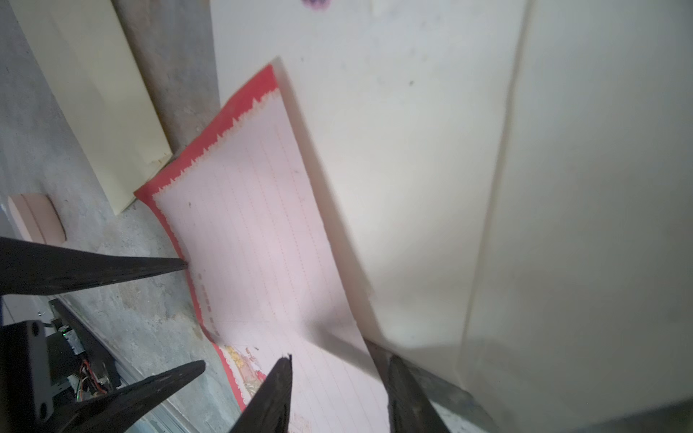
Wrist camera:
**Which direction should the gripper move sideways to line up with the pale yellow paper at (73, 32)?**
left

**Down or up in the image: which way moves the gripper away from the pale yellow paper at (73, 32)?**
down

